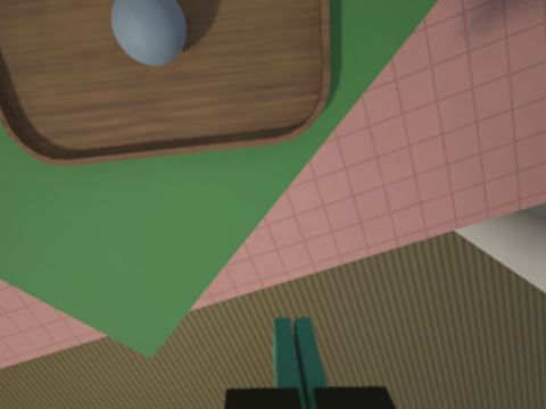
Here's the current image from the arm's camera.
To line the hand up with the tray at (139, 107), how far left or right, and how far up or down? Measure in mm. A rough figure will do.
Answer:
94 left / 56 up
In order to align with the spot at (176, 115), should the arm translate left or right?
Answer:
left
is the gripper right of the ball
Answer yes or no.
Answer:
yes
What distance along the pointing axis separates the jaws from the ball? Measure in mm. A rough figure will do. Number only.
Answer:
120
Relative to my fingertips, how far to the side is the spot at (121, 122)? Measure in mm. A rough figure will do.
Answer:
109 left
